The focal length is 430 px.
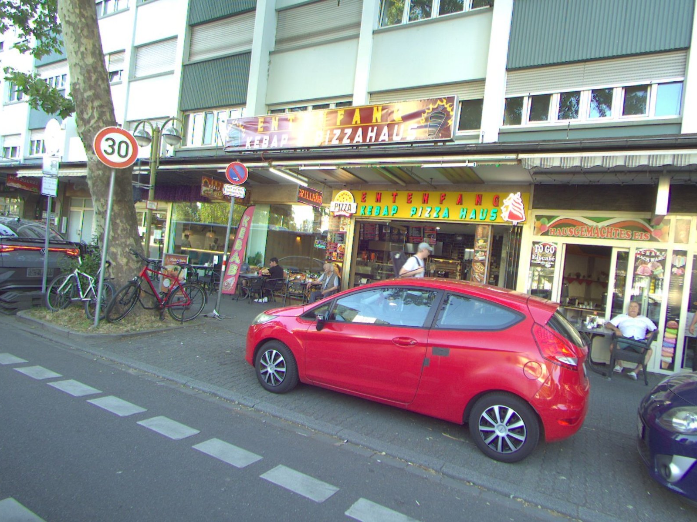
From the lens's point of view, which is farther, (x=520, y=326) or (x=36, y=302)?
(x=36, y=302)

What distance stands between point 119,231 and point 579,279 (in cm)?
1192

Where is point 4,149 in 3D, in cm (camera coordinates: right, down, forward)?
(-1767, -550, 2273)

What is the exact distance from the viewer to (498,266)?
13.1 meters

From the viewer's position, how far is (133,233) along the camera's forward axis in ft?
24.0

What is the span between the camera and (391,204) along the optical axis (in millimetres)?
10671

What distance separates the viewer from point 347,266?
445 inches

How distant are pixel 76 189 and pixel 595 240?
17.2 m

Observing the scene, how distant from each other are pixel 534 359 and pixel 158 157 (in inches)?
380

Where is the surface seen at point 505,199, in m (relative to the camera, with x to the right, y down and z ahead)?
(3.40, -1.29, 9.25)

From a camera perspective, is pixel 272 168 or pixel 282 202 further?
pixel 282 202

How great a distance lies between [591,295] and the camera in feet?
42.6

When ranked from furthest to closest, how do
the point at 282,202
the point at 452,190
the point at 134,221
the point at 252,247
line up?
the point at 252,247 > the point at 282,202 > the point at 452,190 > the point at 134,221

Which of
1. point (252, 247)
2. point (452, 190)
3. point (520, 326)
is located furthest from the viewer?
point (252, 247)

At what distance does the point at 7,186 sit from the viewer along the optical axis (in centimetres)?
1798

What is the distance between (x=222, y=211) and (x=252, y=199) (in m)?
5.09

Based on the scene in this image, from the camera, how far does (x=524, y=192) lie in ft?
29.9

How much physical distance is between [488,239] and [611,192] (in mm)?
2502

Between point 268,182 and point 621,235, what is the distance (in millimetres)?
9068

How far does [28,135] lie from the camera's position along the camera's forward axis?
20524mm

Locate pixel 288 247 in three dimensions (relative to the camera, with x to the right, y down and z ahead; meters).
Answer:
(-1.96, -0.41, 14.21)

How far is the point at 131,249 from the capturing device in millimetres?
7319

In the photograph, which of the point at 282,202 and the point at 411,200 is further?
the point at 282,202
